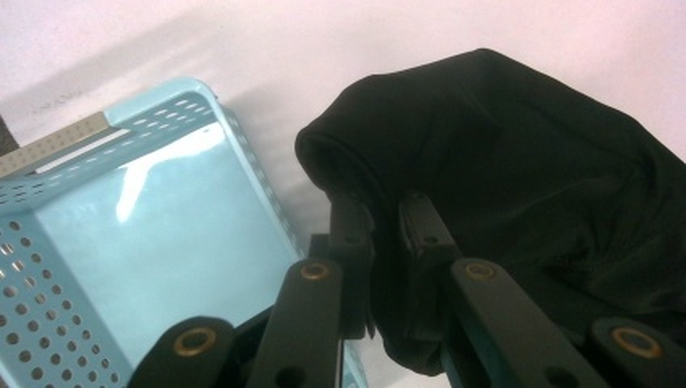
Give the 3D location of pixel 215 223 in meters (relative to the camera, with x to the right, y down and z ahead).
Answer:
(-0.111, 0.026, 0.307)

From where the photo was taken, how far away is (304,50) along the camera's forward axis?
0.293m

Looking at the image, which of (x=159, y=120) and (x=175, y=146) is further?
(x=175, y=146)

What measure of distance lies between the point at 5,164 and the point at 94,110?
9.1 centimetres

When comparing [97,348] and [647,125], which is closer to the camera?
[97,348]

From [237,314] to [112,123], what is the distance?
7.59 inches

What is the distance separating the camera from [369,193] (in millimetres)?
120

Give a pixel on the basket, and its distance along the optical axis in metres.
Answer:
[146, 243], 0.304 metres

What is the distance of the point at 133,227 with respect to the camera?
30.1 cm

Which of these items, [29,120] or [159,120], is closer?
[159,120]

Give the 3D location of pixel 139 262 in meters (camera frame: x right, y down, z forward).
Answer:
(-0.178, 0.060, 0.306)

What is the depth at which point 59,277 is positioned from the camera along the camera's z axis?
28.9cm

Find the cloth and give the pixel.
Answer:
(526, 178)

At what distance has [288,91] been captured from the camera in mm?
297

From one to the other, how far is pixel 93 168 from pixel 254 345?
28.2cm

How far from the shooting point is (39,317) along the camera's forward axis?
0.261 m

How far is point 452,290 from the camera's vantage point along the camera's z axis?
70mm

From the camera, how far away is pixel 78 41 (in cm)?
27.6
